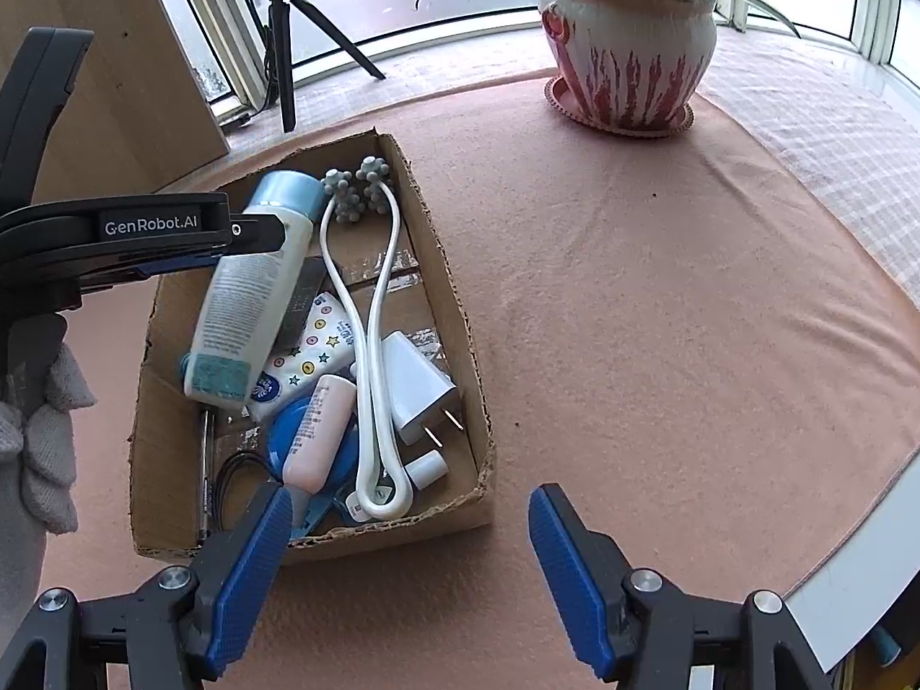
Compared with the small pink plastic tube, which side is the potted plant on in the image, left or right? right
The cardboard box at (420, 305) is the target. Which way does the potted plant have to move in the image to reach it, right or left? left
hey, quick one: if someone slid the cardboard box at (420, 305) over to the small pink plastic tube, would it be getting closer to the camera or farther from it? closer
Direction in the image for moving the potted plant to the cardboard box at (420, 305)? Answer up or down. down
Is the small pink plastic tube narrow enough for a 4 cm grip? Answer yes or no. Yes
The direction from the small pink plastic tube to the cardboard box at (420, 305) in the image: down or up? up
